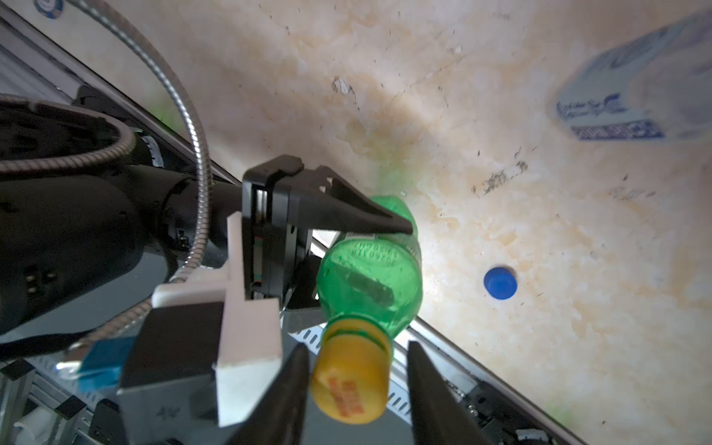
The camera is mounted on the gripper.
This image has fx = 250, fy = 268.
Which direction, right or left, would the round blue cap at pixel (499, 282) need to go to end up on the other side of the yellow cap at pixel (351, 379) as seen by the camera?
Answer:
Left
If the picture were gradually cropped from its left side, which of the translucent green bottle at pixel (369, 277) or the round blue cap at pixel (499, 282) would survive longer?
Answer:
The round blue cap
Cropping away the upper part of the picture bit by bit, which of the yellow cap at pixel (351, 379) or the translucent green bottle at pixel (369, 277) is the last to remain?
Answer:
The yellow cap
If a sonar at the camera pinged, whose echo would come back first, the round blue cap at pixel (499, 282) or the yellow cap at pixel (351, 379)?
Answer:
The yellow cap
